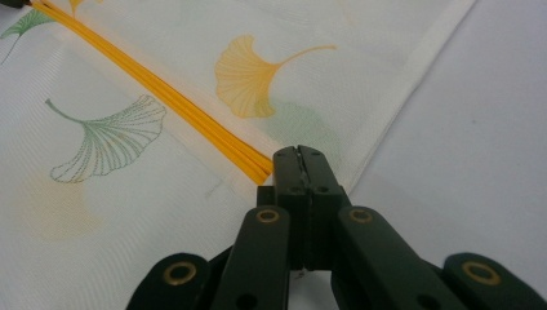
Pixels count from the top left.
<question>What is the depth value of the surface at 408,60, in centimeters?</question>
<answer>approx. 13.1 centimeters</answer>
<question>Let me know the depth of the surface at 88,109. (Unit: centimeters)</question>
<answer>approx. 15.0 centimeters</answer>
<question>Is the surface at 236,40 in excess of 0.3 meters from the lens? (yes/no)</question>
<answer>no</answer>
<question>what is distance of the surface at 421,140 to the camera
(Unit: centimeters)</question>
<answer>approx. 11.4 centimeters</answer>
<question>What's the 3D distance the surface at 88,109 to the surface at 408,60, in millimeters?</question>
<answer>approx. 165 millimeters</answer>
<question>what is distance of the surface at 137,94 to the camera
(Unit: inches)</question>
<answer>approx. 5.8 inches</answer>
